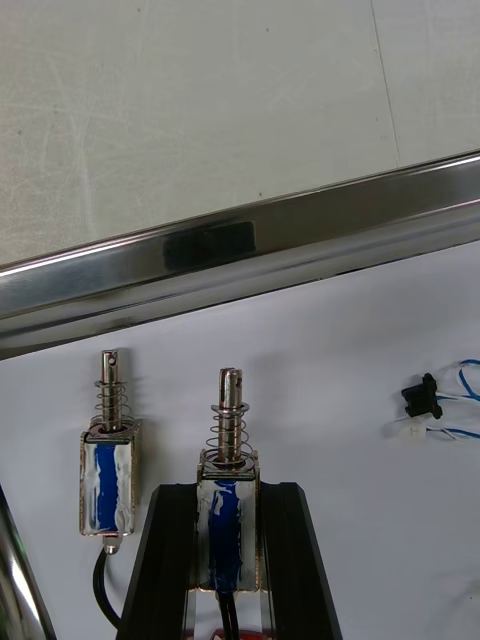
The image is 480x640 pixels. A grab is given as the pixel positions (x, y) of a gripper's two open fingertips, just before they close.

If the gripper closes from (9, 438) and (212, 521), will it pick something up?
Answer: Yes

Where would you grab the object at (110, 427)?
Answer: [[52, 429], [179, 437]]

